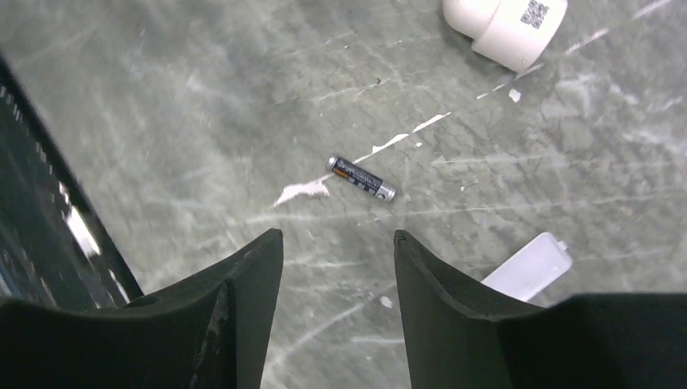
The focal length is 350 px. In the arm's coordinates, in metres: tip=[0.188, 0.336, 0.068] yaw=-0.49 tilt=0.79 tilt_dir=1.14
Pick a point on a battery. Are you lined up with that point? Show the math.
Battery: pixel (339, 166)
Spot straight below the gripper: (346, 215)
Gap right in the image ≈ -0.003 m
Gap up in the image ≈ 0.029 m
Image right, in the arm's axes = (cos(yaw), sin(yaw)) = (cos(-0.49), sin(-0.49)) = (0.882, -0.471)
Image up, in the arm's axes = (-sin(yaw), cos(yaw)) = (0.471, 0.882)
Move = gap right × image right + gap up × image up = -0.003 × (0.882, -0.471) + 0.029 × (0.471, 0.882) = (0.011, 0.027) m
Goal = tip + move = (0.188, 0.336) + (0.011, 0.027) = (0.199, 0.363) m
Length of the move = √(0.011² + 0.027²) = 0.029 m
Lined up (within 0.02 m)? 0.029 ≥ 0.02, so no
